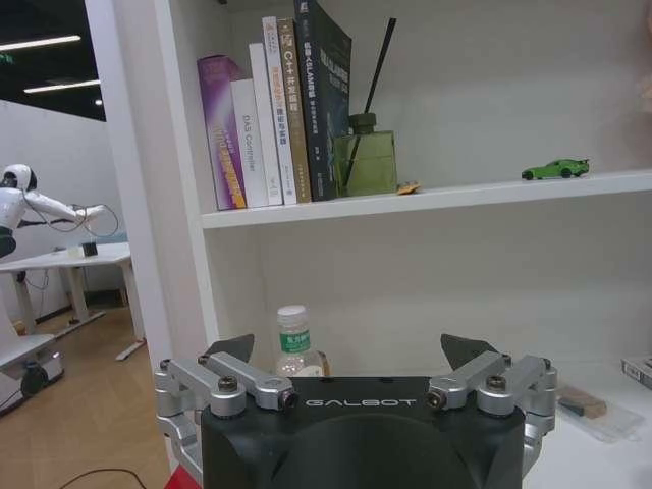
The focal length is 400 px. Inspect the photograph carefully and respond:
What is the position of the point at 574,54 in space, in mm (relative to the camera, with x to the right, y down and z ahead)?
(395, -313, 637)

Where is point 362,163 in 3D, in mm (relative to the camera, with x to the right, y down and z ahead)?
(50, -125, 580)

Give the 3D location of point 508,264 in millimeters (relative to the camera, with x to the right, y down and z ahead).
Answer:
(321, 26, 707)

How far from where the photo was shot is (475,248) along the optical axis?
2.324 ft

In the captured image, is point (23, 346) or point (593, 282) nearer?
point (593, 282)

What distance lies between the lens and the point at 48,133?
158.29 inches

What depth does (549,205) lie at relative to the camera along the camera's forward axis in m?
0.681

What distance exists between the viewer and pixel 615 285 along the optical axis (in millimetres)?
695

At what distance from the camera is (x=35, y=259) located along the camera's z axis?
10.571ft

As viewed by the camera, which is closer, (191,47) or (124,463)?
(191,47)

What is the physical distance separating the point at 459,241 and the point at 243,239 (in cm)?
37.5

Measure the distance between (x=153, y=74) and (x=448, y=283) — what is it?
2.145 feet

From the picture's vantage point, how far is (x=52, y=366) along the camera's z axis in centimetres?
257.3

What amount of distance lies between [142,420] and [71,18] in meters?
5.222

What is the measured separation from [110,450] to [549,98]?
2.164m

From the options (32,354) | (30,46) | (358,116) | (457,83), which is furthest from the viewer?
(30,46)

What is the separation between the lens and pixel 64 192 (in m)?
4.096

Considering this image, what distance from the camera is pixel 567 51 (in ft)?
2.091

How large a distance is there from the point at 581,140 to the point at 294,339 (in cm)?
56.7

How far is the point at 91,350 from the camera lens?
3.086 m

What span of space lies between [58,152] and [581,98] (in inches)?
187.27

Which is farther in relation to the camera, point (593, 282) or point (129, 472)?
point (129, 472)

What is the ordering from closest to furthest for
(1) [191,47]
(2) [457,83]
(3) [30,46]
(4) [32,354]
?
1. (1) [191,47]
2. (2) [457,83]
3. (4) [32,354]
4. (3) [30,46]
